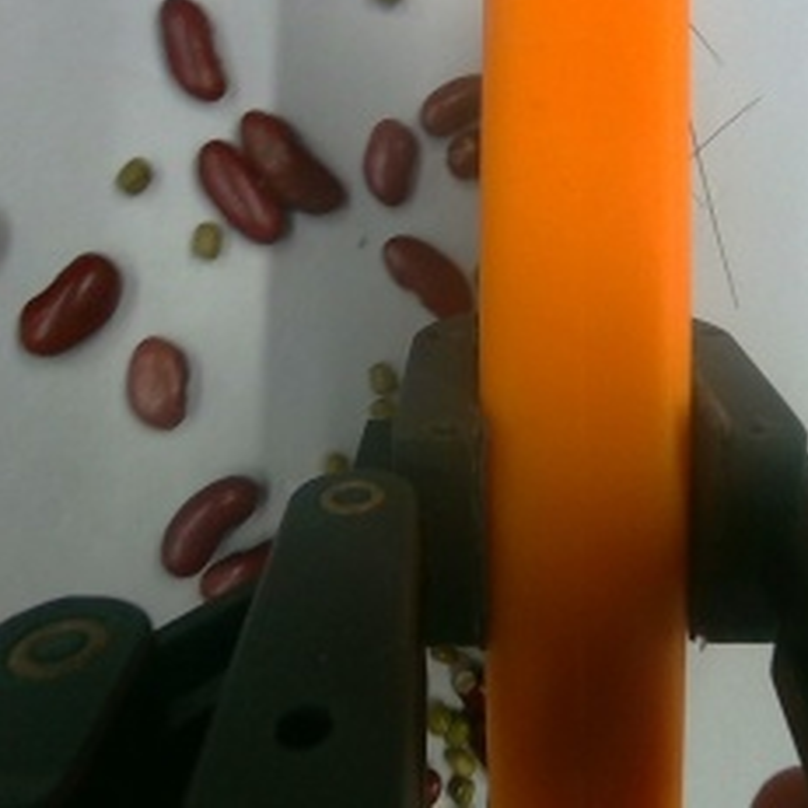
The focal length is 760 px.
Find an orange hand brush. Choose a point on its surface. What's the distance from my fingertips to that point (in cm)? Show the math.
Where the fingertips would meet: at (569, 446), depth ≈ 11.2 cm
Orange hand brush: at (585, 180), depth ≈ 6.8 cm
Forward = object depth − fingertip depth = 6.8 − 11.2 = -4.4 cm
Right of the fingertips ≈ -0.2 cm
Down from the fingertips ≈ -2.7 cm
Straight-line distance = √(forward² + right² + down²) = √((-4.4)² + (-0.2)² + (-2.7)²) = 5.2 cm
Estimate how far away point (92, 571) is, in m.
0.107
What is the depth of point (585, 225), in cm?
6.8
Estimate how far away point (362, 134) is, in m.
0.121
